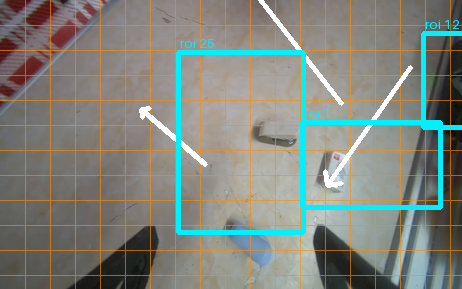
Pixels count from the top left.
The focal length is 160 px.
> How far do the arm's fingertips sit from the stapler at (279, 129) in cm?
~19.1 cm
